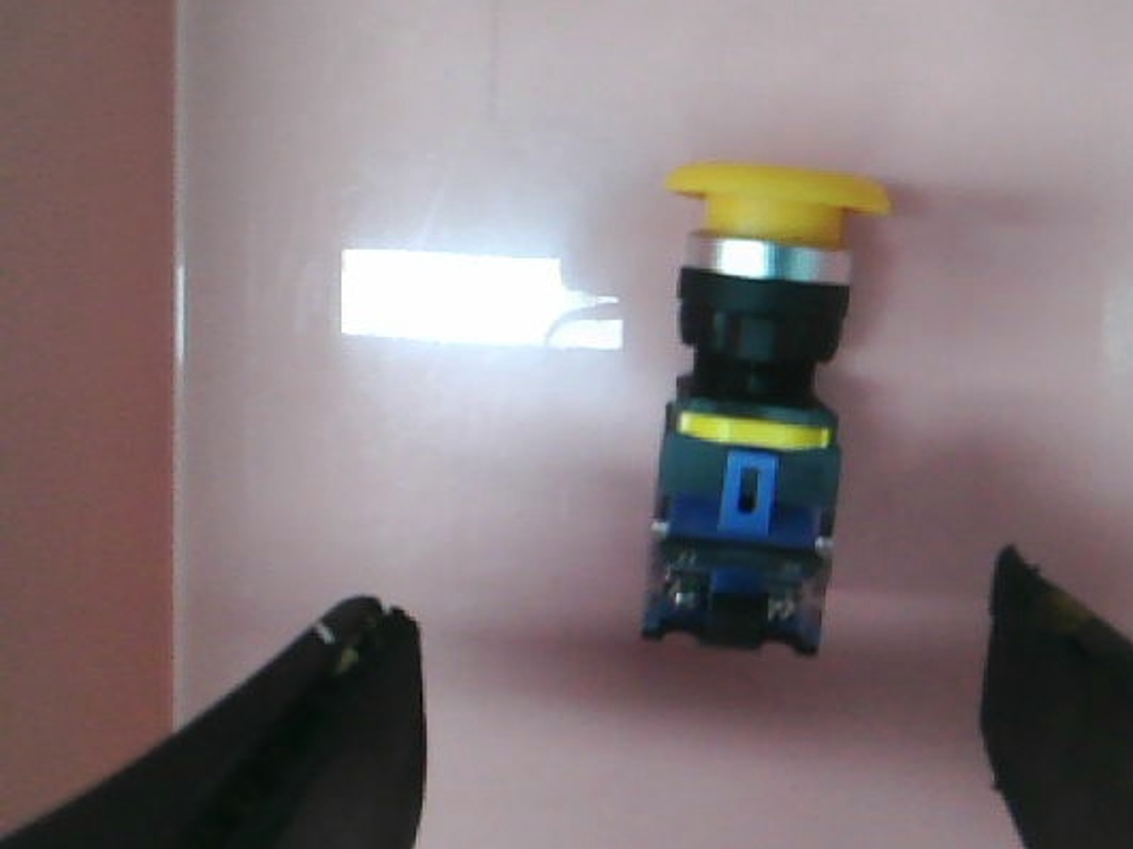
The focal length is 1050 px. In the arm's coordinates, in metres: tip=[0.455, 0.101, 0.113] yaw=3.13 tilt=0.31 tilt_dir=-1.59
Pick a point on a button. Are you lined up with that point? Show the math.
Button: at (752, 429)
Where the gripper would land: (699, 568)
Gap right in the image ~ 0.009 m
Gap up in the image ~ 0.022 m
Image right, in the arm's axes = (cos(yaw), sin(yaw)) = (cos(3.13), sin(3.13)) = (-1.000, 0.012)
Image up, in the arm's axes = (-sin(yaw), cos(yaw)) = (-0.012, -1.000)
Move = gap right * image right + gap up * image up = 0.009 * (-1.000, 0.012) + 0.022 * (-0.012, -1.000) = (-0.009, -0.022) m
Goal = tip + move = (0.455, 0.101) + (-0.009, -0.022) = (0.446, 0.079) m
Length of the move = sqrt((-0.009)**2 + (-0.022)**2) = 0.024 m
Lined up (within 0.02 m)? 0.024 >= 0.02, so no
